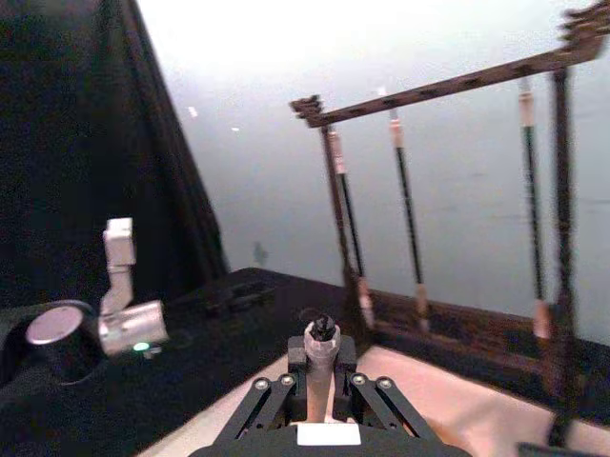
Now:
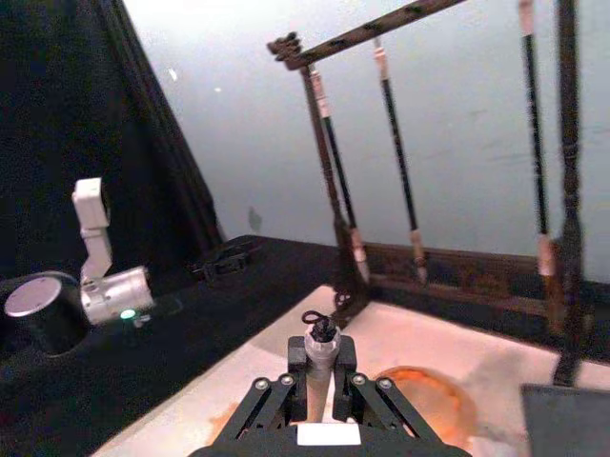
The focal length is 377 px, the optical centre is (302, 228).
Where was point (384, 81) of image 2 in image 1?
[398, 148]
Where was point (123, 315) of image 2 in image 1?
[136, 347]
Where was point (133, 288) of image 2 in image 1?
[149, 322]
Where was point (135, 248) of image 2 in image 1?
[143, 274]
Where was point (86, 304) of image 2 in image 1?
[103, 334]
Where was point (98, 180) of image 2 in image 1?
[129, 221]
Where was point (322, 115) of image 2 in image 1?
[338, 171]
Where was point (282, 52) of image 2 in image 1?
[304, 111]
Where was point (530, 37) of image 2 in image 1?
[528, 129]
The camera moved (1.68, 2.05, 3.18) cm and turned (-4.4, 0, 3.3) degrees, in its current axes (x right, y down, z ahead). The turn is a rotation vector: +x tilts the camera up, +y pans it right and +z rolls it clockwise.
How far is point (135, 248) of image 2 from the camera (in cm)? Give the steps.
Same point in image 1: (143, 274)
Lens distortion: small
Corrected for the turn = (143, 274) rotated by (4.4, 0, -3.3) degrees = (146, 254)
Shift in x = 146 - 135 = 11 px
Pixels from centre = 146 - 302 = -156 px
Depth = (focal length · move right - pixels from centre · move ahead) / shift = (377 · 1.68 - (-156) · 3.18) / 11 = (633.36 - (-496.08)) / 11 = 1129.44 / 11 = 102.7 cm
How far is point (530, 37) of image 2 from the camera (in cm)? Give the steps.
Same point in image 1: (528, 129)
Lens distortion: small
Corrected for the turn = (528, 129) rotated by (4.4, 0, -3.3) degrees = (527, 84)
Shift in y = 84 - 37 = 47 px
Pixels from centre = 84 - 228 = -144 px
Depth = (focal length · move down - pixels from centre · move ahead) / shift = (377 · 2.05 - (-144) · 3.18) / 47 = (772.85 - (-457.92)) / 47 = 1230.77 / 47 = 26.2 cm
